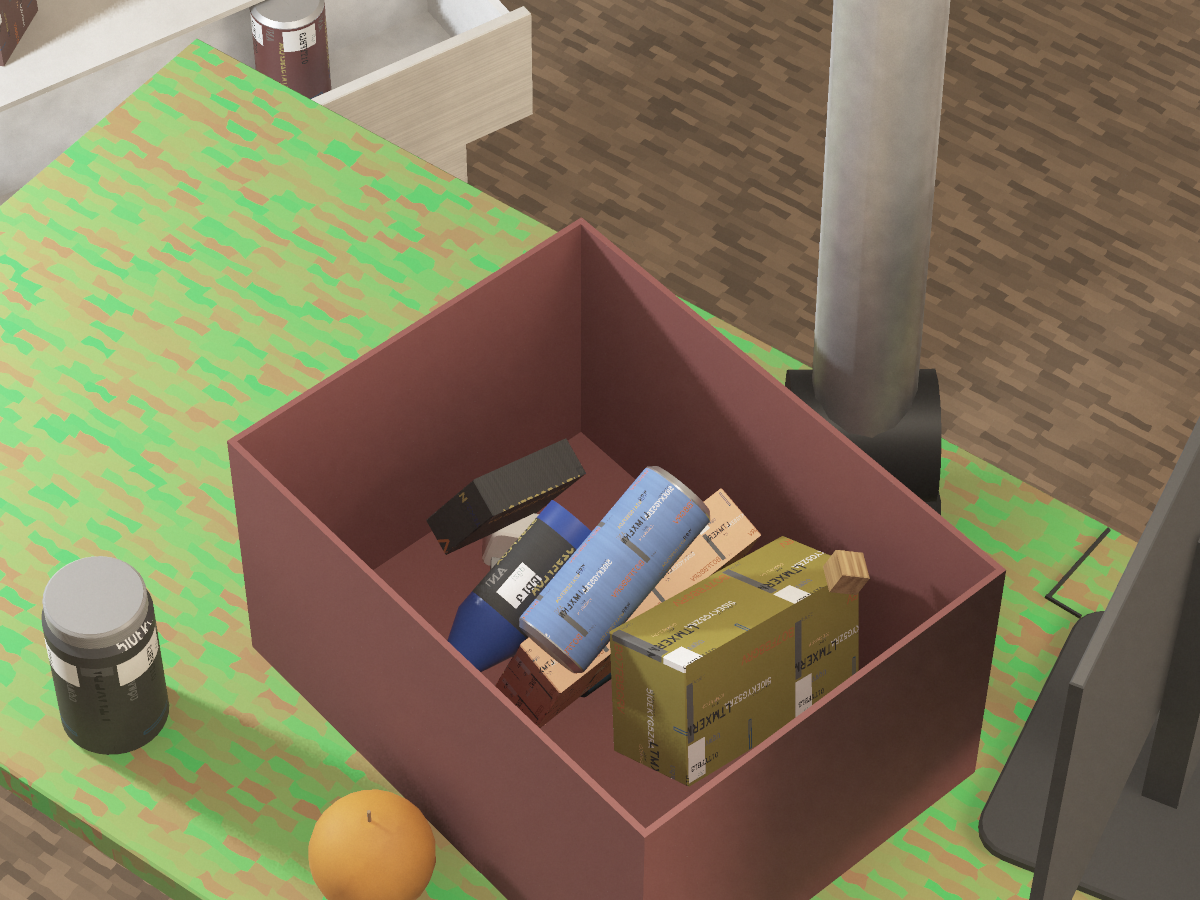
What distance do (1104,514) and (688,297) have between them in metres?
0.516

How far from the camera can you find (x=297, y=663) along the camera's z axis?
229.2cm

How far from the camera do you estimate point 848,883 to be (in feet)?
7.299

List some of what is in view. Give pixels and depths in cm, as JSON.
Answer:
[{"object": "box", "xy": [505, 496], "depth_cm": 226.1}]

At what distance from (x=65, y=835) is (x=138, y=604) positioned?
1087mm

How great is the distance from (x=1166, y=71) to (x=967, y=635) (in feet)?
6.247

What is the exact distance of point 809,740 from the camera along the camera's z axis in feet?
6.769

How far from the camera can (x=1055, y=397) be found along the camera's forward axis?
11.781 ft

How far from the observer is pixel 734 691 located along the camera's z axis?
214.2 centimetres

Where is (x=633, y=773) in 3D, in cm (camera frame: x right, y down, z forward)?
(2.2, 21.6, 227.6)

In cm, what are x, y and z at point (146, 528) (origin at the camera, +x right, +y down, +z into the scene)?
(-32.0, 5.5, 241.2)

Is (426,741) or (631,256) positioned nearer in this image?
(426,741)

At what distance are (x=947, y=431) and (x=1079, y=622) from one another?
1219mm

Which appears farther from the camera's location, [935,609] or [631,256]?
[631,256]

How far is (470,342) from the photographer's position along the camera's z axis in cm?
229.5

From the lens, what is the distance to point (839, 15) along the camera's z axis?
2.090 m

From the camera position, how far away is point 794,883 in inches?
85.93

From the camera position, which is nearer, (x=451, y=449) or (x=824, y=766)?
(x=824, y=766)
